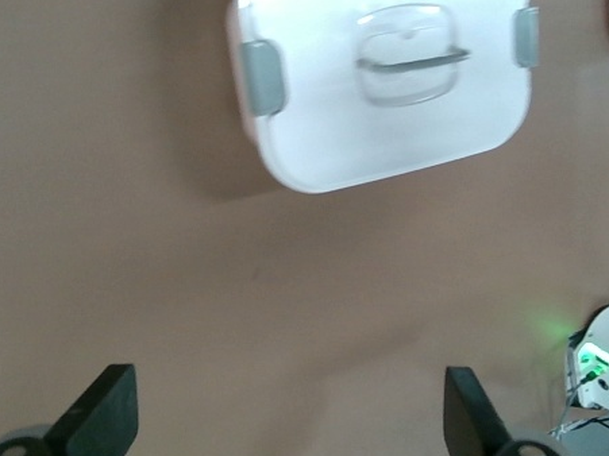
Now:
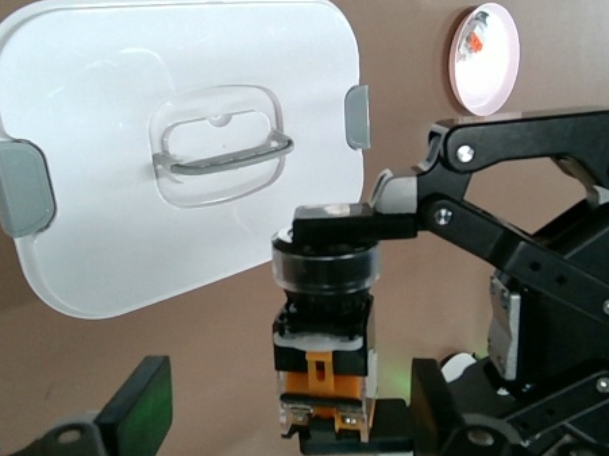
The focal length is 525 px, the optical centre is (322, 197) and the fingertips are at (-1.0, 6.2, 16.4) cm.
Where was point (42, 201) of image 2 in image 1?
[280, 88]
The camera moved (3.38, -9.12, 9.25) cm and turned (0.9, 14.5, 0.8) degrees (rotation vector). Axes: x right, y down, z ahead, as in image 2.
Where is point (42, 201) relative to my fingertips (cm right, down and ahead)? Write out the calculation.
In image 1: (280, 88)
Lens distortion: small
Without the rotation = (280, 88) rotated by (-0.9, -14.5, -0.8) degrees = (139, 92)
Parallax in y = 92 − 201 = -109 px
Pixels from centre = 92 − 197 = -105 px
Depth = (focal length × move down − pixels from centre × move ahead) / parallax = (525 × (-9.12) − (-105) × 9.25) / (-109) = (-4788 − (-971.25)) / (-109) = -3816.75 / (-109) = 35.0 cm
Right of the camera = (x − centre x) × depth / focal length = (42 − 322) × 35.0 / 525 = -18.7 cm
Down from the camera = (y − centre y) × depth / focal length = (201 − 197) × 35.0 / 525 = 0.3 cm
Offset = (right, down, depth) − fingertips = (-18.7, 0.3, 35.0) − (-1.0, 6.2, 16.4) = (-17.7, -5.9, 18.6) cm
If I closed now, would that point be between the fingertips? no
